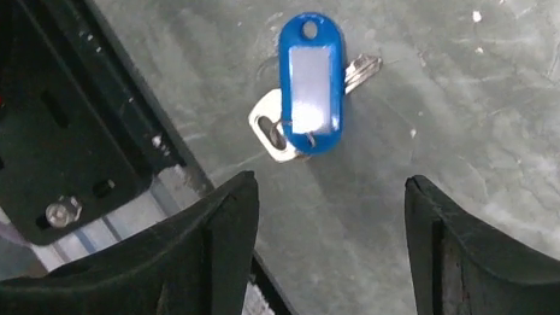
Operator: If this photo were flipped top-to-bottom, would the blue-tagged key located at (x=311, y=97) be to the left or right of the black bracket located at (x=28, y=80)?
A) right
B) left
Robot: A
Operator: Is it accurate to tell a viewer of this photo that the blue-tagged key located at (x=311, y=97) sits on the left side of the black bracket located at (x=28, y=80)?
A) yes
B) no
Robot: B
